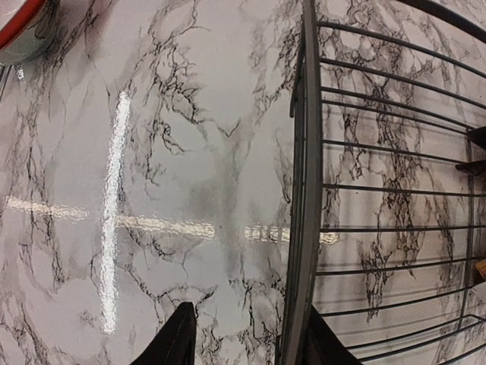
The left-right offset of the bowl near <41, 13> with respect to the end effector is 16.8 centimeters left.
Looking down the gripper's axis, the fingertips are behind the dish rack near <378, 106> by 15.0 centimeters.
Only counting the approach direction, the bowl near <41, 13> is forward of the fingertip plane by 13.3 centimeters.
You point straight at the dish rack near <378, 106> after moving 12.3 centimeters right and 5.6 centimeters up.
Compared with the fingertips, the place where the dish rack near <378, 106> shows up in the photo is higher.
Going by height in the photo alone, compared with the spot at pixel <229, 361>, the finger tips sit higher.
